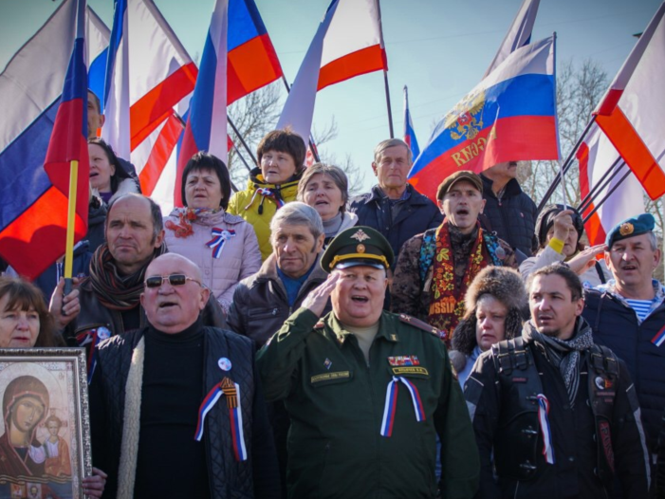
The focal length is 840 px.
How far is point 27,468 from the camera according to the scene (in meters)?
3.69

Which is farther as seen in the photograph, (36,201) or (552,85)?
(552,85)

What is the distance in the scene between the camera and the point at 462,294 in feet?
20.0

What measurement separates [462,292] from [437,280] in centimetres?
20

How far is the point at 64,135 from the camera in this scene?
5.47 m

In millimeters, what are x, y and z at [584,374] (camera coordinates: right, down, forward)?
(1432, 709, 4756)

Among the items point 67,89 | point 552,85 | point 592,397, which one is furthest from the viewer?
point 552,85

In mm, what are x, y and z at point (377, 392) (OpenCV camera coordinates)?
(230, 735, 4300)

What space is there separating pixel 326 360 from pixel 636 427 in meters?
1.85

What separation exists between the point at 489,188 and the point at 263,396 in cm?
382

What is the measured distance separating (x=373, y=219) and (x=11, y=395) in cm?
386

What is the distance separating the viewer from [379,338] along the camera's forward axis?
4.45 metres

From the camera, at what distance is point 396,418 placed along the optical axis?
4.27 m

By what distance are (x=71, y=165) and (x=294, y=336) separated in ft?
6.47

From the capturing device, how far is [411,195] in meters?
7.06

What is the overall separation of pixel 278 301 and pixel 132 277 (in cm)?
90

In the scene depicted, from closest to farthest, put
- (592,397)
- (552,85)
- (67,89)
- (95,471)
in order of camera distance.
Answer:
(95,471) < (592,397) < (67,89) < (552,85)

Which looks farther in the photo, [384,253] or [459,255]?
[459,255]

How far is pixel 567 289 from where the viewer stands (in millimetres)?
4966

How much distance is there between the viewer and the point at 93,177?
6715 millimetres

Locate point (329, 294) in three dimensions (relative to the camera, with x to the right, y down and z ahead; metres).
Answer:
(-0.02, 0.24, 4.49)

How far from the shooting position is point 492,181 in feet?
24.9

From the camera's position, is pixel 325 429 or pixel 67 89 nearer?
pixel 325 429
